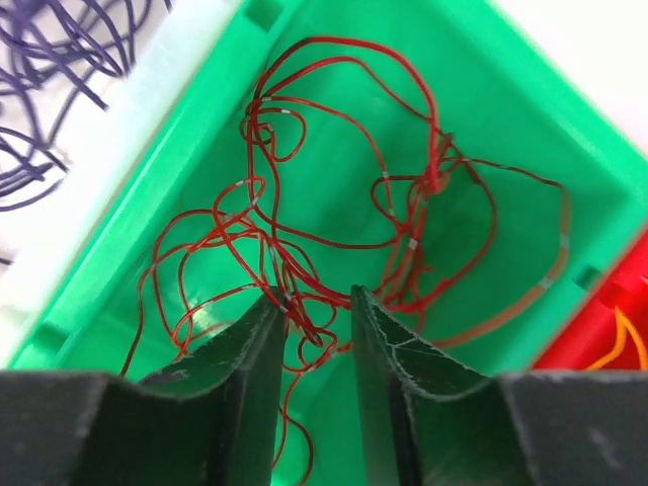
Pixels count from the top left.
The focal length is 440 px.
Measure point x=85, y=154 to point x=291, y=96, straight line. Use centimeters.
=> 9.2
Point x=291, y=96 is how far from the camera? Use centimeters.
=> 16.9
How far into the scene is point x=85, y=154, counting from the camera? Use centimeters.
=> 9.4
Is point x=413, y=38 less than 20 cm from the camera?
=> Yes.
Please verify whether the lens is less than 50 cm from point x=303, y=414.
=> Yes.
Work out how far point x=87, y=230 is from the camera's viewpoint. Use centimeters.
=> 9.8
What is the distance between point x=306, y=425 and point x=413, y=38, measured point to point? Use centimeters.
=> 16.0
